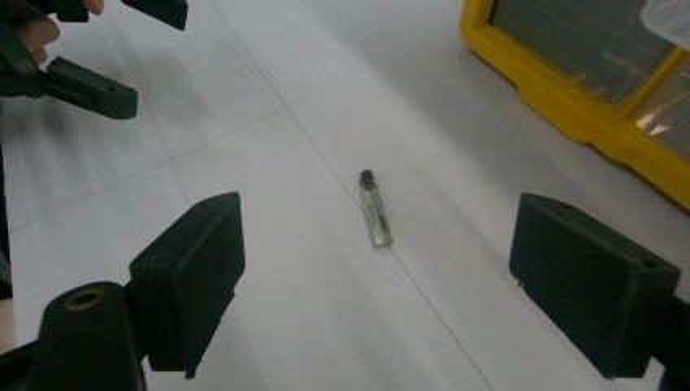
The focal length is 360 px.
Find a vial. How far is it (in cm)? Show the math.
Location: (375, 209)
Edge pixels: (362, 172), (384, 246)
Apparent span = sqrt((384 - 362)^2 + (246 - 172)^2) = 77 px
True span: about 4.9 cm
Depth = focal length * true span / apparent span = 360 * 4.9 / 77 = 22.9 cm
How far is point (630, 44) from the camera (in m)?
0.20
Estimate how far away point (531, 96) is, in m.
0.25
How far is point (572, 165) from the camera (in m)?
0.23
